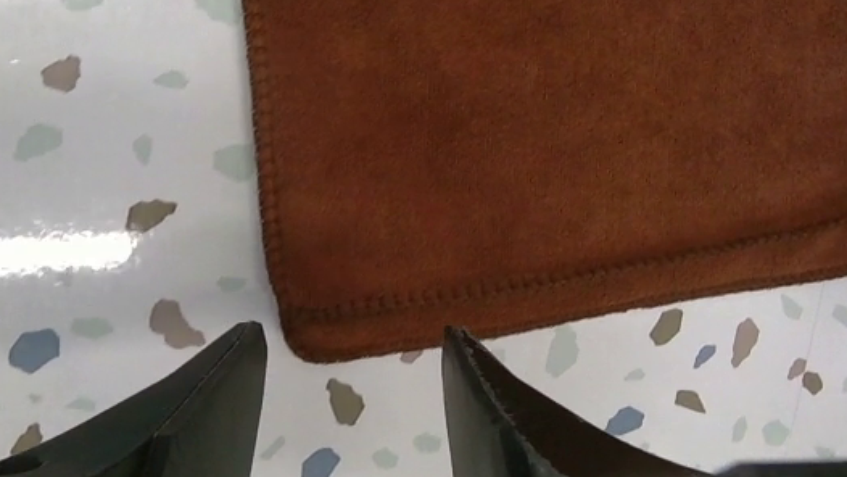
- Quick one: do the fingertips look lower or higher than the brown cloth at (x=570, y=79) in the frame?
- lower
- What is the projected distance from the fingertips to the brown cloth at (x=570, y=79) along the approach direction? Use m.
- 0.087m
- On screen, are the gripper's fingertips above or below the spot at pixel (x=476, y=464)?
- above
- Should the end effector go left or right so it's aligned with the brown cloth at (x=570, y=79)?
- right
